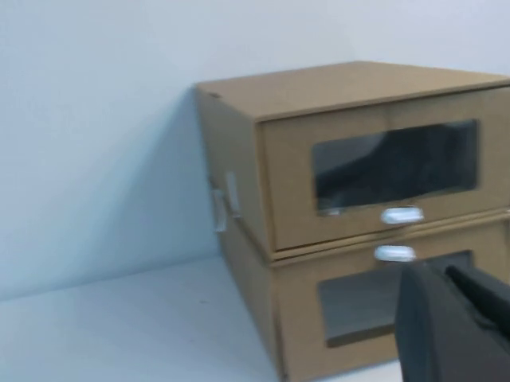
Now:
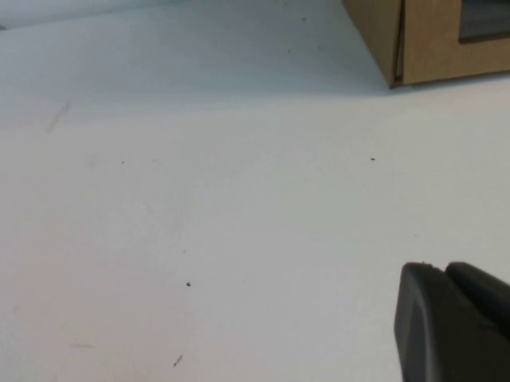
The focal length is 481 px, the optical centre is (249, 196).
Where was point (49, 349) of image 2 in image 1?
out of view
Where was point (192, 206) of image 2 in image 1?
out of view
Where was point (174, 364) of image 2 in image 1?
out of view
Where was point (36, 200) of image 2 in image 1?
out of view
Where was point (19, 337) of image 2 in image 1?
out of view
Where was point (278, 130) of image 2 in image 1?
out of view
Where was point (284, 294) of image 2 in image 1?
out of view
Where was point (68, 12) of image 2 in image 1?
out of view
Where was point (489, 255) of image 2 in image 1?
out of view
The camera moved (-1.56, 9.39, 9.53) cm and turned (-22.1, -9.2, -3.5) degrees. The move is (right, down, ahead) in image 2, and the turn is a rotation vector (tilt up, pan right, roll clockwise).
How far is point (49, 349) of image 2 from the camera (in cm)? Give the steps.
Match in image 1: out of view, so can't triangulate
Depth by eye ≈ 28.7 cm
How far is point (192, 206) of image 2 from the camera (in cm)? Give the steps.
Match in image 1: out of view, so can't triangulate
Depth by eye ≈ 36.1 cm
